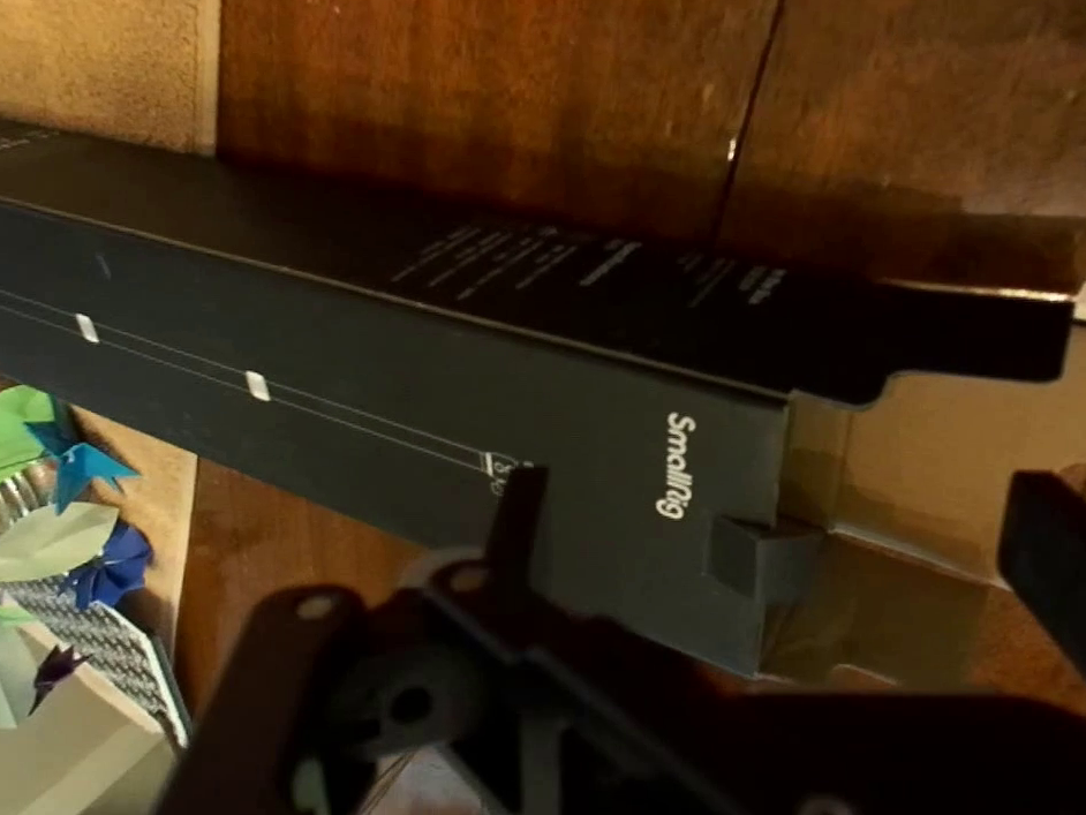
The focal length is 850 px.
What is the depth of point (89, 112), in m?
0.349
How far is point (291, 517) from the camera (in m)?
0.443
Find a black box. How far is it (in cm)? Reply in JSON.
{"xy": [384, 342], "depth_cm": 22.3}
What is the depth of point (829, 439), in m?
0.249
